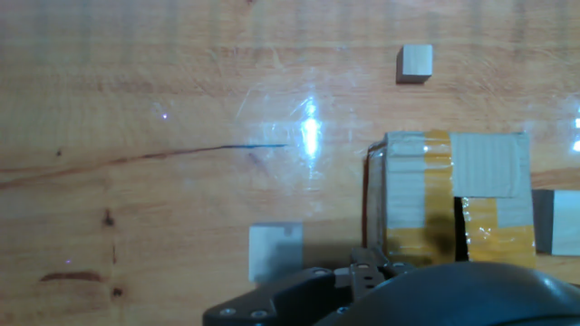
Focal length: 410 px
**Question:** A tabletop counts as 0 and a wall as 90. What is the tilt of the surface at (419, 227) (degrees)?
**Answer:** 4°

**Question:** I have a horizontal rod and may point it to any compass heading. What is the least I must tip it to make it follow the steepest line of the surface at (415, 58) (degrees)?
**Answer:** 1°

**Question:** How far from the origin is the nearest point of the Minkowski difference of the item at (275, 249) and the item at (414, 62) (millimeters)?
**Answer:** 173 mm

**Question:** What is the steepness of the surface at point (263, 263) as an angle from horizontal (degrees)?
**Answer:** 2°

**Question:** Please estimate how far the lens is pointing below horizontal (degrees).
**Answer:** 87°

